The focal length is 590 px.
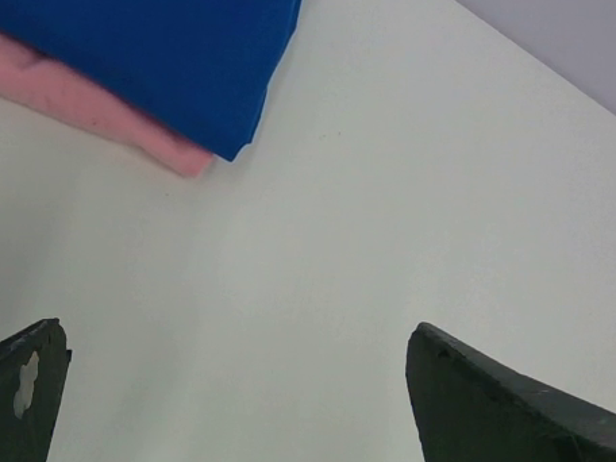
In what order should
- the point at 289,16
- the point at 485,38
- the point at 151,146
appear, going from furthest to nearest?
the point at 485,38
the point at 289,16
the point at 151,146

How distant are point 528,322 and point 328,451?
210mm

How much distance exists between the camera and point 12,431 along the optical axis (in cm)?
10.6

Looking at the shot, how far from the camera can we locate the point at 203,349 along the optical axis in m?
0.320

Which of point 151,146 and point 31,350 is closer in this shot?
point 31,350

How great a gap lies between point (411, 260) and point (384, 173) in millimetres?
66

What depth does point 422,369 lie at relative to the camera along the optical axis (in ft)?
0.453

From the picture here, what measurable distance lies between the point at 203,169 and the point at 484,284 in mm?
232

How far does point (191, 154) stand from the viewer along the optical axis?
33.4 cm

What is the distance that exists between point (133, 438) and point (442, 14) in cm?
44.2

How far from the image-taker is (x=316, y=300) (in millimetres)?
371

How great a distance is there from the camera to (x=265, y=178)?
0.382 metres

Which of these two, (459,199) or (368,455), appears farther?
(459,199)

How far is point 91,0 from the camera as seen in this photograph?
296mm

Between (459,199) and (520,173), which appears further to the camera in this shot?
(520,173)

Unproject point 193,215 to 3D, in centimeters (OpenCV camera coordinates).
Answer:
(-6.9, -0.9, 34.5)

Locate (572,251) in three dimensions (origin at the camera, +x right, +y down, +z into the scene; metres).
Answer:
(0.221, 0.019, 0.526)

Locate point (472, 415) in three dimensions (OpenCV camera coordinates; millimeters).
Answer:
(30, 34, 110)

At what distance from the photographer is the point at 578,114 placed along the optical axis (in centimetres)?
60.2

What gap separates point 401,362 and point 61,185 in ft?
0.789

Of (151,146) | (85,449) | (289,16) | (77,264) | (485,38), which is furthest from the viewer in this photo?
(485,38)

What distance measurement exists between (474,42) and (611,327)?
27.3 cm

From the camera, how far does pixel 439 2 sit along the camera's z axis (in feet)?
1.787
